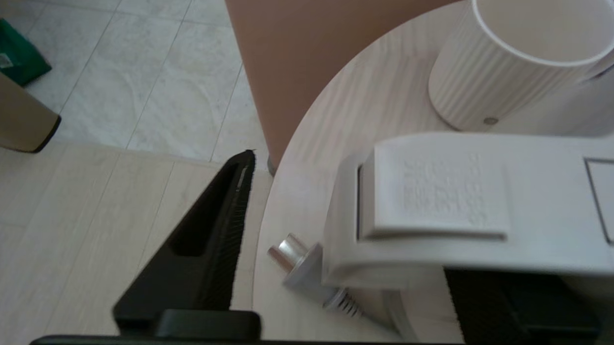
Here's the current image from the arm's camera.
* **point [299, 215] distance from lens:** 25.1 cm
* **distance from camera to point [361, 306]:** 22.5 cm
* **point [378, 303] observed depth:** 22.7 cm
